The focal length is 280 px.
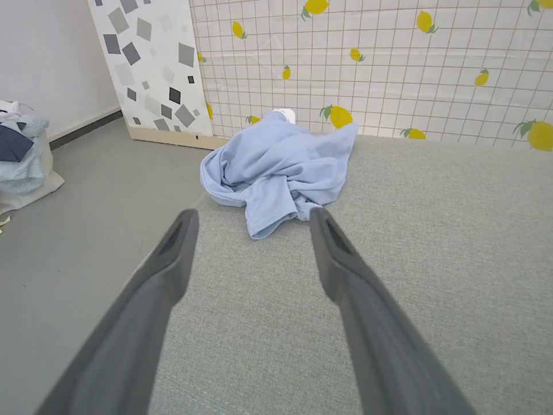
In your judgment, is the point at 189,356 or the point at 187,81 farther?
the point at 187,81

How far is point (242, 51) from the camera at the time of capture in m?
1.001

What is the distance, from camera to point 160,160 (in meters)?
1.293

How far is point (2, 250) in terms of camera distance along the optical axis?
2.824ft

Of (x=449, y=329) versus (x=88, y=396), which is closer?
(x=88, y=396)

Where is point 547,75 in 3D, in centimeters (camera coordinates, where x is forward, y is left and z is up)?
(78.9, -73.2, 35.5)

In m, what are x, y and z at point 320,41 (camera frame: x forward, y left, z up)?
(0.908, -0.143, 0.542)

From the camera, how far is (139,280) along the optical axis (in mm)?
71

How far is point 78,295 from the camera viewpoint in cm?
71.8

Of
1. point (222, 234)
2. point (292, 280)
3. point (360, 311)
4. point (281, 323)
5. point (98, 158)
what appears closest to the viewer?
point (360, 311)

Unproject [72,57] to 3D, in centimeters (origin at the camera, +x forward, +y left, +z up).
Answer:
(141.7, 116.2, 86.0)

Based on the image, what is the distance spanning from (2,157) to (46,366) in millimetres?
762

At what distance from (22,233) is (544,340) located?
1349 mm

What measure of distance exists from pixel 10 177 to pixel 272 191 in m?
1.116

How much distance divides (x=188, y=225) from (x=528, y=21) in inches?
41.31

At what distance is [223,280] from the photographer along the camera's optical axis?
0.302 meters

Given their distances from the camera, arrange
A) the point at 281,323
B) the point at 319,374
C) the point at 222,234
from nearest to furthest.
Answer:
1. the point at 319,374
2. the point at 281,323
3. the point at 222,234

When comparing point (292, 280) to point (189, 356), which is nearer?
point (189, 356)

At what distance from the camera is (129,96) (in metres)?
1.293

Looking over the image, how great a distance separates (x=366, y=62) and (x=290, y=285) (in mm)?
865

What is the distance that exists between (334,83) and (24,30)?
151.6 cm

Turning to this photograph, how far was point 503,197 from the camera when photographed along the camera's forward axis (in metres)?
0.369

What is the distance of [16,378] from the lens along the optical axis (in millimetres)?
548
